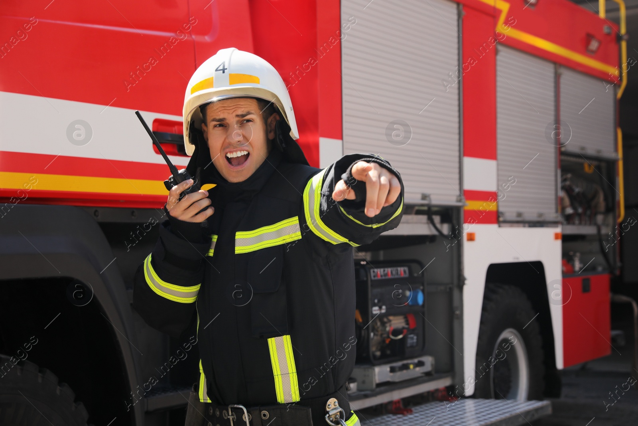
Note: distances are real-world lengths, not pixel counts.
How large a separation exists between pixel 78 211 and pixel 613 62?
529 centimetres

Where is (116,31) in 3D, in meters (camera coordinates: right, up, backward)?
(-0.79, 0.71, -2.37)

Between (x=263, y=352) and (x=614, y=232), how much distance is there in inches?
204

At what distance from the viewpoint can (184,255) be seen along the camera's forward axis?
178cm

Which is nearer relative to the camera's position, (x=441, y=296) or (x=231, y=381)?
(x=231, y=381)

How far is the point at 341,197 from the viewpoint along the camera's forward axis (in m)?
1.51

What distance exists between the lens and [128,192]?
2367mm

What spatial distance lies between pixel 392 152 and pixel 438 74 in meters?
0.71

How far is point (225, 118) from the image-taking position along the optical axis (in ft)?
6.44

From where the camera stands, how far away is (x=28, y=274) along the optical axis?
1.98 m

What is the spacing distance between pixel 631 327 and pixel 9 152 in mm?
11884

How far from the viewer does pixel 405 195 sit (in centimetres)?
364

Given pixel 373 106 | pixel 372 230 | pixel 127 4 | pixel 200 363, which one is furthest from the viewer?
pixel 373 106

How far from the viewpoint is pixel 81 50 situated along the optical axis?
225 cm

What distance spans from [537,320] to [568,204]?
1.24 metres

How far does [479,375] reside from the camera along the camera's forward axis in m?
4.29

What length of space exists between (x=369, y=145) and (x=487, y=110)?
51.2 inches

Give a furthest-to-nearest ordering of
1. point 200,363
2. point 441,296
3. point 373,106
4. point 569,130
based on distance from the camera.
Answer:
1. point 569,130
2. point 441,296
3. point 373,106
4. point 200,363

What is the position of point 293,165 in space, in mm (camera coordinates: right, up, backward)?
(-81, 153, -1950)

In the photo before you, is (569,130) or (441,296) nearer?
(441,296)

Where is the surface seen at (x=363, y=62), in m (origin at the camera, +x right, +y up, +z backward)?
(0.25, 0.83, -3.37)

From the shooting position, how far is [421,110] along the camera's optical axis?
3.75 m

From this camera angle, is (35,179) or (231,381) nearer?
(231,381)
